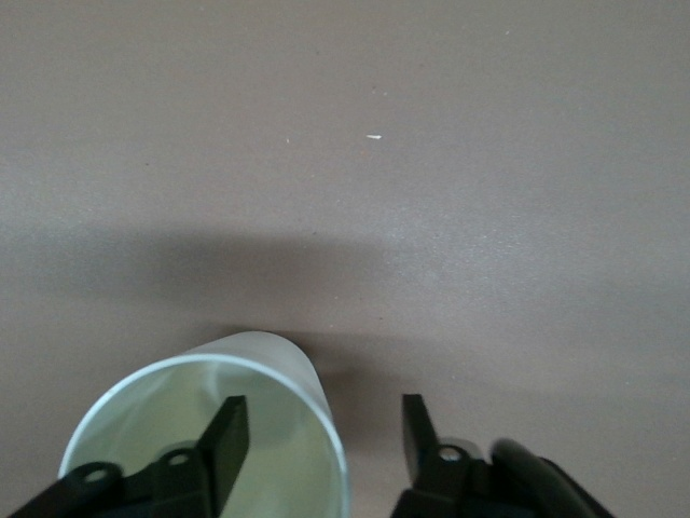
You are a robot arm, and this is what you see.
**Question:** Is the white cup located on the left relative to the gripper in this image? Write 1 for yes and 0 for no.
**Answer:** 1

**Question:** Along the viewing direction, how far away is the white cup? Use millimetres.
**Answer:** 173 mm.

